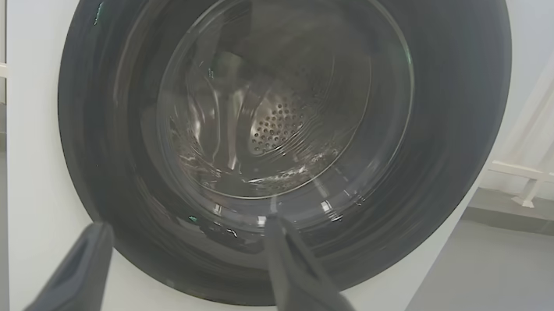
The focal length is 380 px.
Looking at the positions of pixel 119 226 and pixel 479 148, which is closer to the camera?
pixel 119 226

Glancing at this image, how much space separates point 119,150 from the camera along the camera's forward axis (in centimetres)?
39.5

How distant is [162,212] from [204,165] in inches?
3.36

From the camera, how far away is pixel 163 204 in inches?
17.51

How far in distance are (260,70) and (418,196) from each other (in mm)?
257

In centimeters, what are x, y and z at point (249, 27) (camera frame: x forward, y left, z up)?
(43.6, 3.1, 14.0)

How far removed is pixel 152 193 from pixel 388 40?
316 mm

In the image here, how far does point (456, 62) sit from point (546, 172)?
174.7 cm

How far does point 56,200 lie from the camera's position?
0.41 m

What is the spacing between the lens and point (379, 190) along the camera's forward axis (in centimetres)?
53.2

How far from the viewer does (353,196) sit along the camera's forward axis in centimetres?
54.6

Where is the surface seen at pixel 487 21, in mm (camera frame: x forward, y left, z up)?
(443, -211, 136)

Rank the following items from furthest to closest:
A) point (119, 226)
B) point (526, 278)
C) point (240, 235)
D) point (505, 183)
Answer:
point (505, 183), point (526, 278), point (240, 235), point (119, 226)

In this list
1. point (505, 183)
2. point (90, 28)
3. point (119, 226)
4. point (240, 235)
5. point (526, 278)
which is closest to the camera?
point (90, 28)

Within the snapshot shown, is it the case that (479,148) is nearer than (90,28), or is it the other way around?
(90,28)

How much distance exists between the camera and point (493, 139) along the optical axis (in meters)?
0.51

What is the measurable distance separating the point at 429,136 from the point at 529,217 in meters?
1.59

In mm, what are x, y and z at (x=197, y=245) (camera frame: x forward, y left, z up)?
(471, 99, -113)

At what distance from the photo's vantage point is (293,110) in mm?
508

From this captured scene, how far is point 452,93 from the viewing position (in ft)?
1.59

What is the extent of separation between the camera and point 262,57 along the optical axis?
0.46 metres

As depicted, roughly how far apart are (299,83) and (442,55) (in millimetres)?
154

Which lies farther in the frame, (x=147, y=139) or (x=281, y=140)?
(x=281, y=140)
